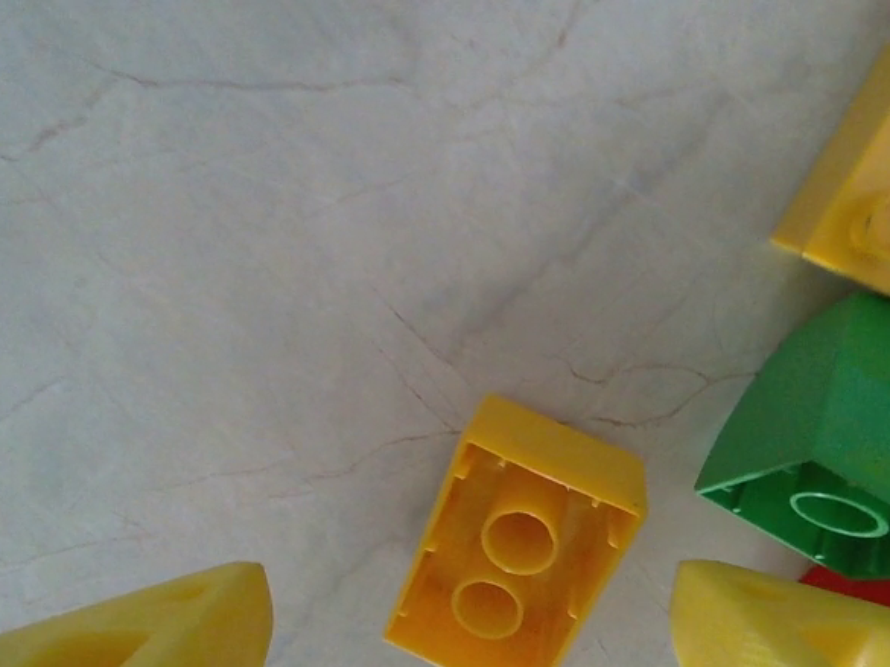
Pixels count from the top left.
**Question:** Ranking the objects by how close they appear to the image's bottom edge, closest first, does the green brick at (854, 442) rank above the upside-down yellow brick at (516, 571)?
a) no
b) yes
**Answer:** a)

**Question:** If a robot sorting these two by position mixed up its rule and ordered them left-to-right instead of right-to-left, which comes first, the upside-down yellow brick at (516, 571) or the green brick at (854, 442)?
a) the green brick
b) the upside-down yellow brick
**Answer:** b)

